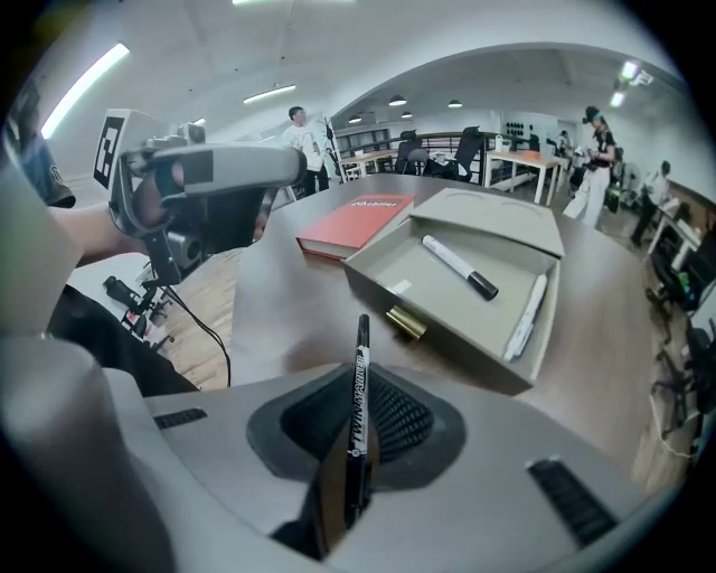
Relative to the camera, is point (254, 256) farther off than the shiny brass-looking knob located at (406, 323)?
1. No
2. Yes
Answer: 2.
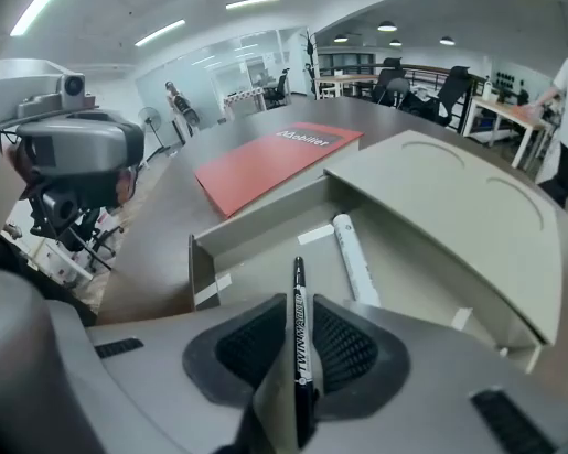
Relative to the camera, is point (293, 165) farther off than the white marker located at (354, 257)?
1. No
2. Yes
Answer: 2.
